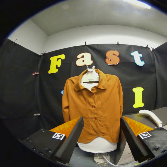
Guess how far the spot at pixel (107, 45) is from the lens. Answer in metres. roughly 1.012 m
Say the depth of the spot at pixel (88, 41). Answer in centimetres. roughly 114.8 cm
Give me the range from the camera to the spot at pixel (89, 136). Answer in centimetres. roughly 42.5 cm
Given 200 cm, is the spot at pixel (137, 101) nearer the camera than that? yes
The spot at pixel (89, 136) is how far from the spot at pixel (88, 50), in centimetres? roughly 122.0 cm
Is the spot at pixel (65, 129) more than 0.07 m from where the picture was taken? yes
